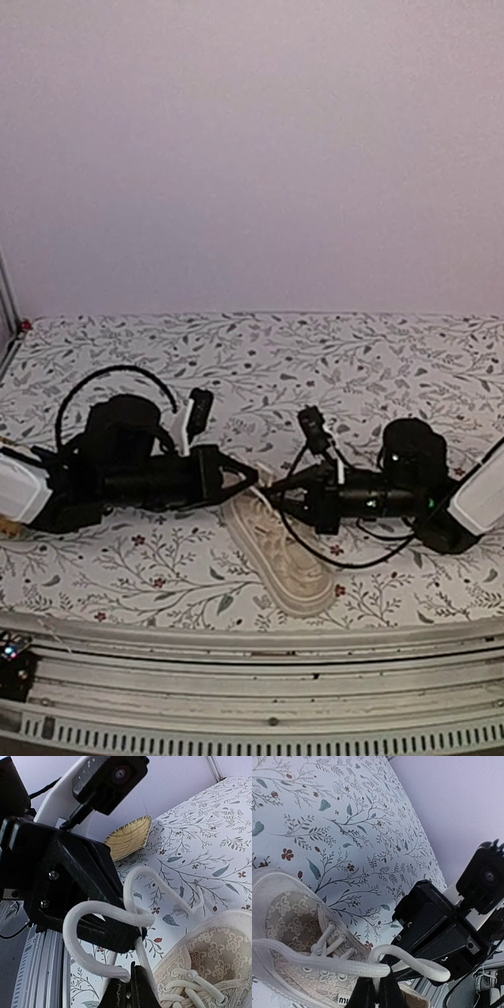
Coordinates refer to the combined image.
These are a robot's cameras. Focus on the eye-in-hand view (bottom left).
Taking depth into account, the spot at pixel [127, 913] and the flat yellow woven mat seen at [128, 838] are 482 mm apart.
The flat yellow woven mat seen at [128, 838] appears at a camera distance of 541 mm.
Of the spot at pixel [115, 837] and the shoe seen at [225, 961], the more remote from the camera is the spot at pixel [115, 837].
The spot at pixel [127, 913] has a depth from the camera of 83 mm.
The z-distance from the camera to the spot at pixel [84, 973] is 242 mm.
